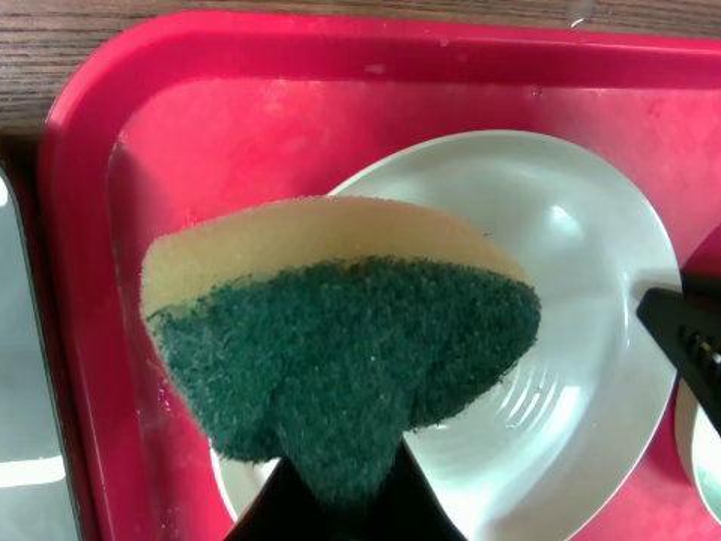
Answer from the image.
How far is the point at (717, 53) from me, looking through this camera? Tell me briefly. I'd say 17.4 centimetres.
How far is the point at (224, 143) from me, looking through this camera? Tell me briefly. I'd say 14.7 centimetres.
How far is the point at (71, 169) from me, looking through this camera? Tell me briefly. I'd say 12.7 centimetres.
How far is the point at (512, 462) from me, looking through this camera? Tell me briefly. I'd say 21.5 centimetres.
How far is the point at (75, 33) from me, looking through this camera? Tell me briefly. I'd say 13.2 centimetres.
How far is the point at (714, 68) from me, looking through this camera? Tell me briefly. I'd say 18.2 centimetres.
